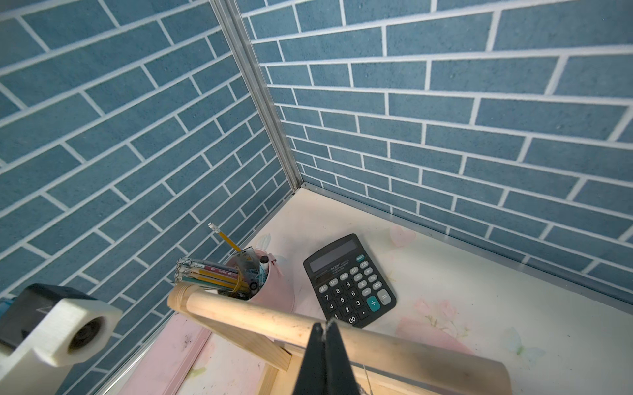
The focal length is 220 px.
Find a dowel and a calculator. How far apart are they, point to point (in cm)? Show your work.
Dowel: pixel (465, 373), depth ~ 11.5 cm
Calculator: pixel (352, 291), depth ~ 39.2 cm
Gap across the image ~ 6.3 cm
Depth gap = 39.2 - 11.5 = 27.7 cm
Straight-line distance = sqrt(gap across the image**2 + depth gap**2) = sqrt(6.3**2 + 27.7**2) = 28.4 cm
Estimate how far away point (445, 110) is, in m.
0.31
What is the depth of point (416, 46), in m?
0.28
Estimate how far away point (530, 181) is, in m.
0.30
